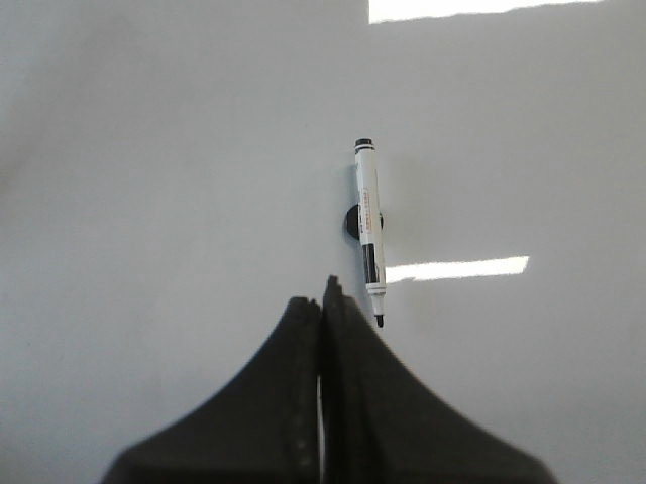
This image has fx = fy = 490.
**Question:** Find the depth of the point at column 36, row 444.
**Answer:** 35 cm.

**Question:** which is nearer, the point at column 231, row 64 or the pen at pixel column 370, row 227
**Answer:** The pen at pixel column 370, row 227.

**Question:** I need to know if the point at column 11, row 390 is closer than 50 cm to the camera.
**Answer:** Yes.

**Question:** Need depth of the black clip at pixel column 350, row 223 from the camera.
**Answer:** 38 cm.

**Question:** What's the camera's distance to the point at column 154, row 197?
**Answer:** 39 cm.

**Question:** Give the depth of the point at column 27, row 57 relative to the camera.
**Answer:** 42 cm.

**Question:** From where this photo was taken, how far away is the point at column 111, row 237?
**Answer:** 38 cm.

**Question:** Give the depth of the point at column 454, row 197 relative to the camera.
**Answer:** 39 cm.

